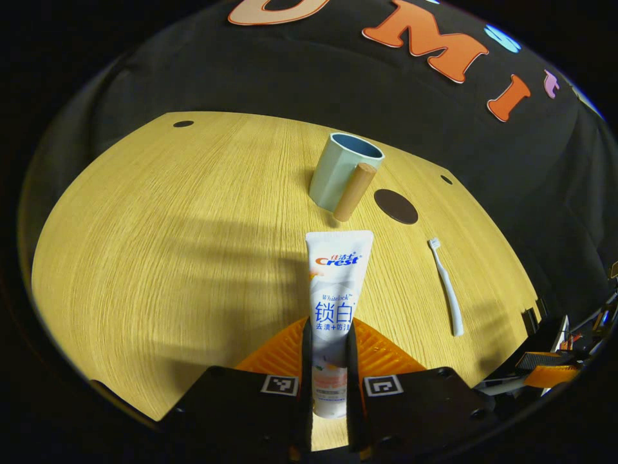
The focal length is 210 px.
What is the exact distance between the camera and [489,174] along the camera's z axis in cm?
52.3

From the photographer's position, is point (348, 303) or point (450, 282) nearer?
point (348, 303)

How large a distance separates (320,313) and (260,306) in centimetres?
6.2

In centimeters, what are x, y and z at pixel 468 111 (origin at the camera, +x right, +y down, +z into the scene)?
(48.7, -44.4, 39.2)

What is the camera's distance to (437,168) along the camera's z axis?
0.575 m

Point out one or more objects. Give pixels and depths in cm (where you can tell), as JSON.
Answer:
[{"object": "white plastic toothpaste tube", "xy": [335, 303], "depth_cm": 12.2}, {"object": "light wooden desktop", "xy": [175, 258]}, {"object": "dark brown round coaster", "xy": [396, 205]}, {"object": "cylindrical wooden handle", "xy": [355, 193], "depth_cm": 20.9}, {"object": "white toothbrush", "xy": [448, 286]}]

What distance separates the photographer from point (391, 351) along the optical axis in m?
0.094

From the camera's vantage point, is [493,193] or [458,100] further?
[493,193]

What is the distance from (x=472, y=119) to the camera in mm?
406

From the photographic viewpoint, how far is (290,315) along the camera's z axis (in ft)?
0.529

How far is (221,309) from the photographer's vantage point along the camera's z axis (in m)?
0.149

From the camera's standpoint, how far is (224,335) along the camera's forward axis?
13.8cm

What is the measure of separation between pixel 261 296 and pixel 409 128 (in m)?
0.667

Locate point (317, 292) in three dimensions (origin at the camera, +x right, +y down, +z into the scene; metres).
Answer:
(0.005, 0.043, 0.124)

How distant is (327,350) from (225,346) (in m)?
0.085

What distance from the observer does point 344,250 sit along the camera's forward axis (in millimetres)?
123

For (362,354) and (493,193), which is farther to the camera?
(493,193)

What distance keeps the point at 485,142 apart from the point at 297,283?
77.0cm
